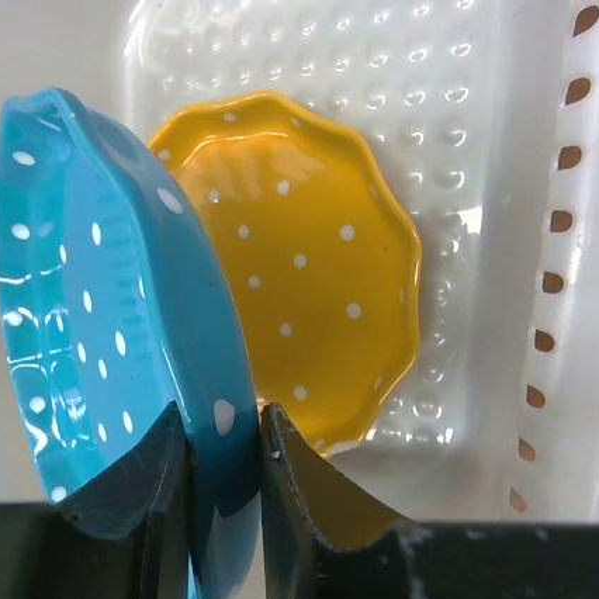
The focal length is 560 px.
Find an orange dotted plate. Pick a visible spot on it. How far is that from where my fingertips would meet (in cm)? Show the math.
Where the fingertips would meet: pixel (226, 413), depth ≈ 14.9 cm
Orange dotted plate: pixel (315, 242), depth ≈ 27.1 cm
Ahead = object depth − fingertip depth = 27.1 − 14.9 = 12.2 cm
Right of the fingertips ≈ 4.2 cm
Down from the fingertips ≈ -6.9 cm
Straight-line distance = √(ahead² + right² + down²) = √(12.2² + 4.2² + (-6.9)²) = 14.6 cm
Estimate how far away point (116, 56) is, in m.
0.311
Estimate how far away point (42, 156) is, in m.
0.203
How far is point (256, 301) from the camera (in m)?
0.295
